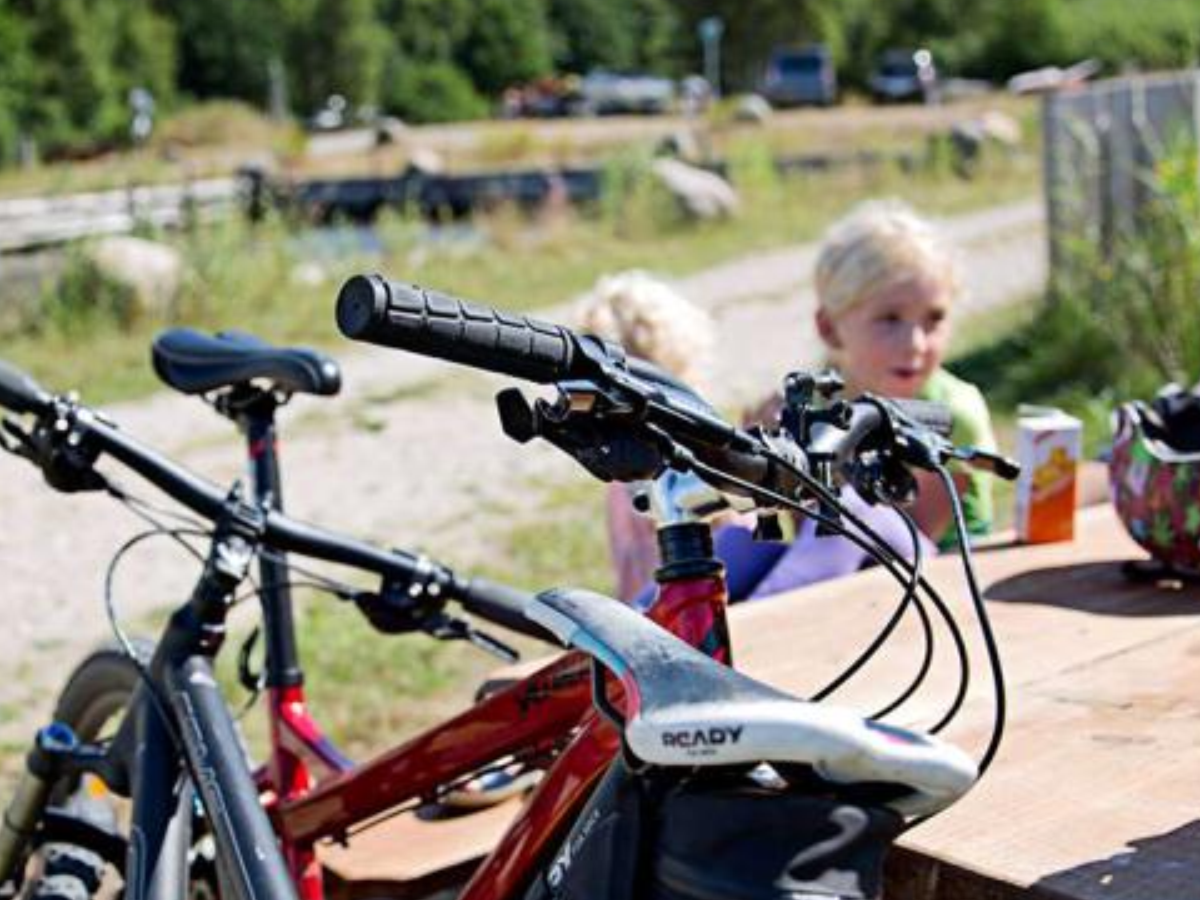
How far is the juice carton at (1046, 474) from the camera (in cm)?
287.5
